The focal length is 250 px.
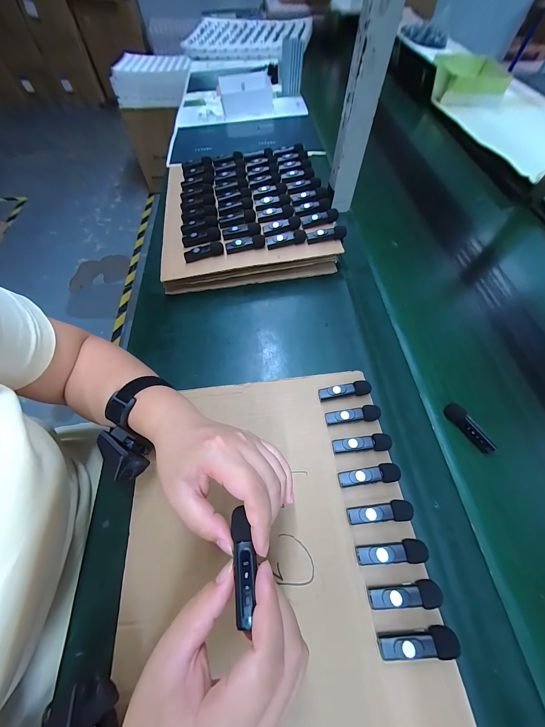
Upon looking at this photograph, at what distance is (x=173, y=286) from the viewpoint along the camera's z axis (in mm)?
424

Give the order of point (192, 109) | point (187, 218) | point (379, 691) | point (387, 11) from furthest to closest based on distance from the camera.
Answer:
1. point (192, 109)
2. point (187, 218)
3. point (387, 11)
4. point (379, 691)

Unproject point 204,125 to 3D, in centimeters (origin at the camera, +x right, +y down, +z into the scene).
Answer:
(-20.1, -70.7, 74.9)

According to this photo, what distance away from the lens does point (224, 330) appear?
0.40 metres

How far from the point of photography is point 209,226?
43.3cm

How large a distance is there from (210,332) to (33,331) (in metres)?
0.21

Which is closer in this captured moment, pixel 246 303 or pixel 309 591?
pixel 309 591

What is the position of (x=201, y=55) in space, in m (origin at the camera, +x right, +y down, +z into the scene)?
(-0.303, -1.308, 1.070)

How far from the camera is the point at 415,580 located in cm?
23.2

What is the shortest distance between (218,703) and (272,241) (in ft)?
1.52

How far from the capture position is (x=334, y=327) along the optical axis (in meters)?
0.39

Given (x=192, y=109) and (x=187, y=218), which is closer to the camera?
(x=187, y=218)

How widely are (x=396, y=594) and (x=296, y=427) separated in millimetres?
175

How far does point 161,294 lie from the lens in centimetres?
43.2

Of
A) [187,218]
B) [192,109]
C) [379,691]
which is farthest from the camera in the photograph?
[192,109]

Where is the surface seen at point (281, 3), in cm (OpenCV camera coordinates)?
(3.9, -149.3, 104.6)

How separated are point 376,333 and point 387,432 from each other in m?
0.16

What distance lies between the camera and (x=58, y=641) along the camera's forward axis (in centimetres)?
25.7

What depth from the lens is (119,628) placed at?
9.20 inches

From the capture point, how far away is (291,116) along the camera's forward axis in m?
0.74

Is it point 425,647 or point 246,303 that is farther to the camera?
point 246,303

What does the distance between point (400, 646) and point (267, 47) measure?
1.65 meters

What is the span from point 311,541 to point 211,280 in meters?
0.39
